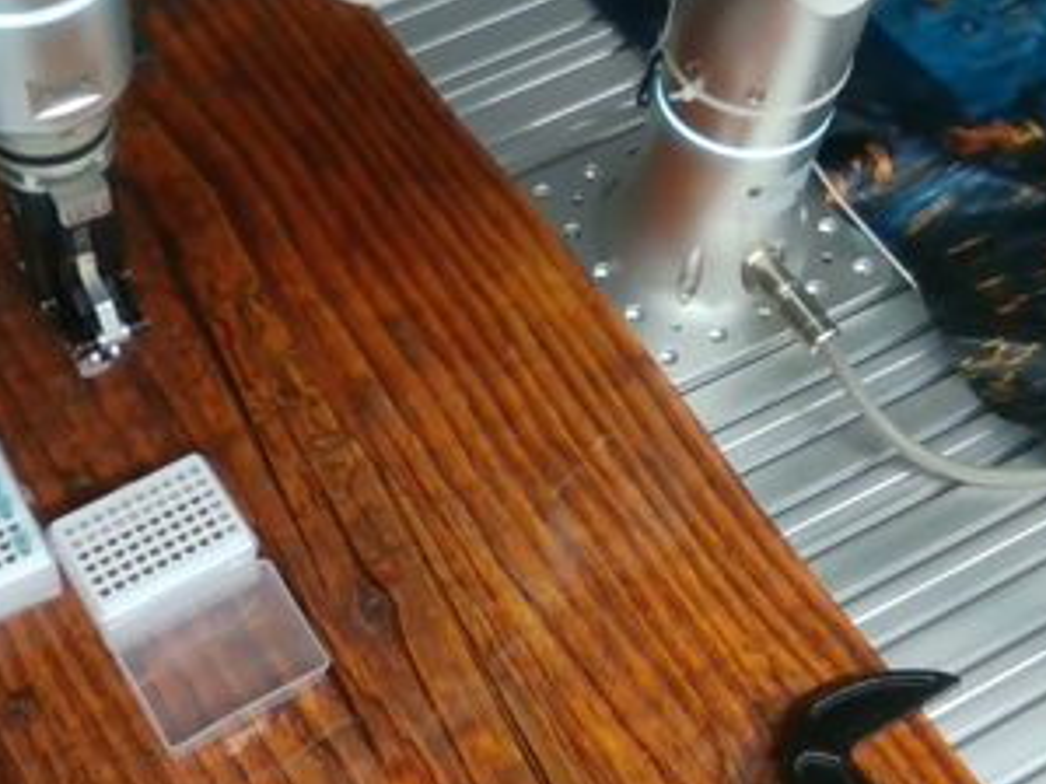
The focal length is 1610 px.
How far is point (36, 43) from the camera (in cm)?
72.6
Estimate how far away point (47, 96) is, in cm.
75.2
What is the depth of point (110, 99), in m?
0.780
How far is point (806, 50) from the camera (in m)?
1.026
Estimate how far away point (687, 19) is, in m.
1.059
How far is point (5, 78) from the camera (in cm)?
74.0
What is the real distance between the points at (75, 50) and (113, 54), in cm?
2.9
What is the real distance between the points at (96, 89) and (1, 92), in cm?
4.5
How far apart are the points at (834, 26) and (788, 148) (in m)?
0.109
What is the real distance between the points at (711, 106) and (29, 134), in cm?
51.1
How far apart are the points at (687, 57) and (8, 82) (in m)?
0.515
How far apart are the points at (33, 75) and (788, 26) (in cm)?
50.6
